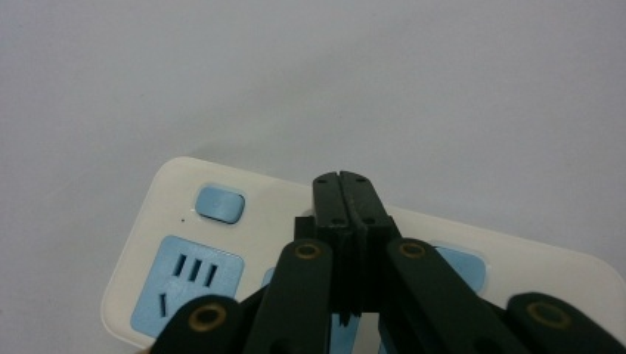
How far into the scene is the spot at pixel 389,126, counting from the camera?
A: 97 millimeters
B: 155 millimeters
C: 248 millimeters
Answer: B
Find the depth of the power strip at 244,221.
A: 119 millimeters
B: 187 millimeters
C: 75 millimeters
Answer: A
What's farther from the viewpoint: the spot at pixel 402,297 or the spot at pixel 539,151?
A: the spot at pixel 402,297
B: the spot at pixel 539,151
Answer: B
How far is the spot at pixel 0,226 from where the picture was taken?
A: 114 millimeters
B: 53 millimeters
C: 78 millimeters
D: 166 millimeters
Answer: D
The spot at pixel 445,226 — depth?
A: 185 millimeters
B: 109 millimeters
Answer: B
